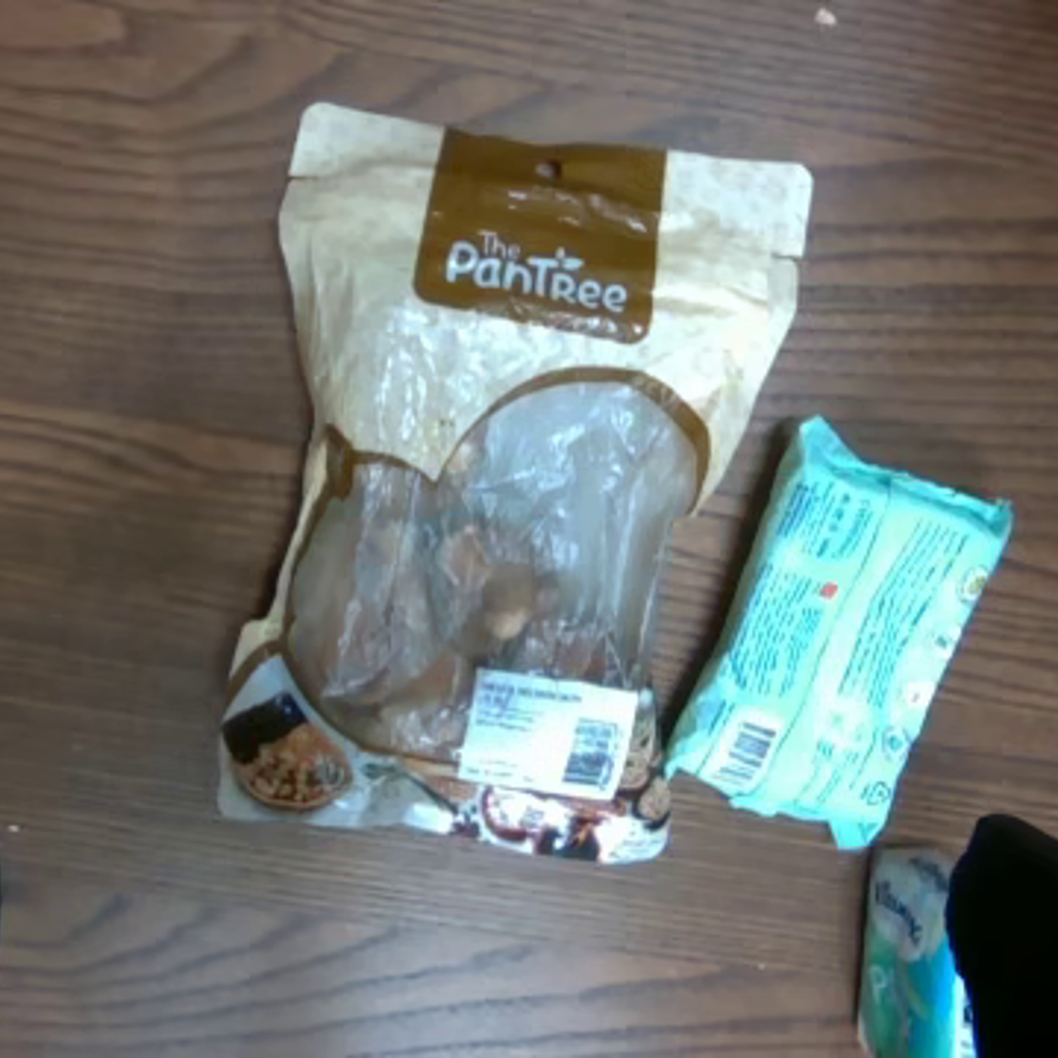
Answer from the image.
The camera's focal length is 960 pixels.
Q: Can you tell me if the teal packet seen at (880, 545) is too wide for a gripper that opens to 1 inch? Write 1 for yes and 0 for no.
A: 1
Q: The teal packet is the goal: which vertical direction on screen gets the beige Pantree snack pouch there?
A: Down
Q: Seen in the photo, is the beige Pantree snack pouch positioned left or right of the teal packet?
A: Left
